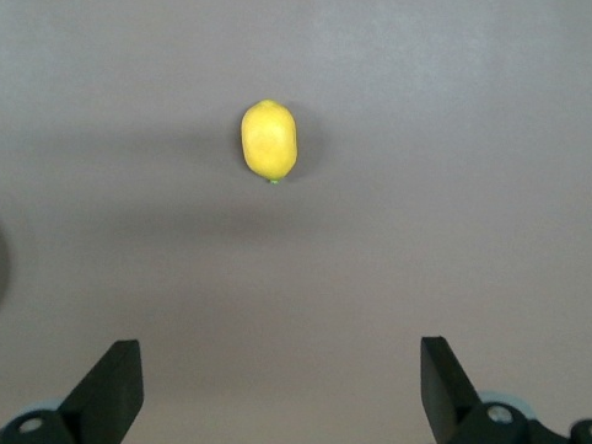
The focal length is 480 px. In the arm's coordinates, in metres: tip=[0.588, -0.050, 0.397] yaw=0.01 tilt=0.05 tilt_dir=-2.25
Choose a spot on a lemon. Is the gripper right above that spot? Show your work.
Lemon: at (268, 127)
Where the gripper would land: (311, 169)
Offset right in the image ≈ -0.043 m
Offset up in the image ≈ 0.054 m
Image right, in the arm's axes = (cos(yaw), sin(yaw)) = (cos(0.01), sin(0.01)) = (1.000, 0.010)
Image up, in the arm's axes = (-sin(yaw), cos(yaw)) = (-0.010, 1.000)
Move = offset right × image right + offset up × image up = -0.043 × (1.000, 0.010) + 0.054 × (-0.010, 1.000) = (-0.044, 0.054) m
Goal = tip + move = (0.588, -0.050) + (-0.044, 0.054) = (0.544, 0.004) m
Distance to move = √((-0.044)² + 0.054²) = 0.070 m
Lined up (within 0.02 m)? 0.070 ≥ 0.02, so no
